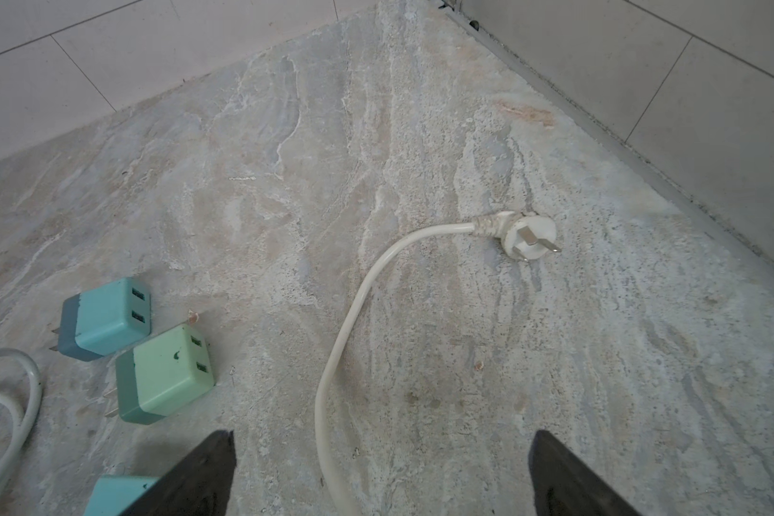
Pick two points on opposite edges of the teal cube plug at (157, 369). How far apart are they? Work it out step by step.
Real span ~ 4.4 cm
Opposite edges: (144, 342), (178, 409)
Apparent span = sqrt((178 - 144)**2 + (409 - 342)**2) = 75 px
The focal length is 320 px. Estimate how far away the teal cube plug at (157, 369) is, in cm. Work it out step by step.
Distance from the camera = focal length * real span / apparent span = 320 * 4.4 / 75 = 18.8 cm
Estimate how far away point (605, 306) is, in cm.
19.7
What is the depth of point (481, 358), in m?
0.193
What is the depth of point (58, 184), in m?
0.334
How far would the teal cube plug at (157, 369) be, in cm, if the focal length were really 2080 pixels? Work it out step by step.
Distance from the camera = focal length * real span / apparent span = 2080 * 4.4 / 75 = 122.0 cm
